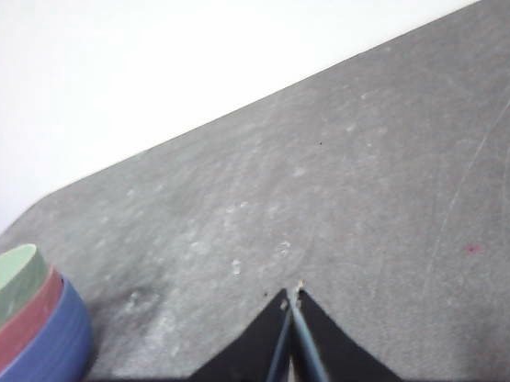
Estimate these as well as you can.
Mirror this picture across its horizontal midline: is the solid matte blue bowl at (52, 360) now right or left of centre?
left
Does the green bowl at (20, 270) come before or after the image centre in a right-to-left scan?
after
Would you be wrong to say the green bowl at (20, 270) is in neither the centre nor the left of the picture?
yes
